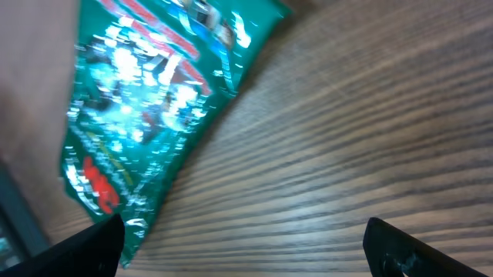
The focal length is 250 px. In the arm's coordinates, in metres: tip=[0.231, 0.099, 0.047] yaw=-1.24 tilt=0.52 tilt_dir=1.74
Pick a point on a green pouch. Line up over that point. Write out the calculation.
Green pouch: at (168, 50)
Going straight down, the gripper lands at: (295, 167)
Error right in the picture ≈ -0.078 m
Error up in the picture ≈ 0.063 m
Picture right, in the arm's axes = (cos(yaw), sin(yaw)) = (cos(-1.24), sin(-1.24)) = (0.325, -0.946)
Picture up, in the arm's axes = (-sin(yaw), cos(yaw)) = (0.946, 0.325)
Move = error right * picture right + error up * picture up = -0.078 * (0.325, -0.946) + 0.063 * (0.946, 0.325) = (0.034, 0.094) m
Goal = tip + move = (0.231, 0.099) + (0.034, 0.094) = (0.265, 0.193) m
Distance to move = sqrt(0.034^2 + 0.094^2) = 0.100 m
Lined up already (within 0.02 m)? 0.100 >= 0.02, so no
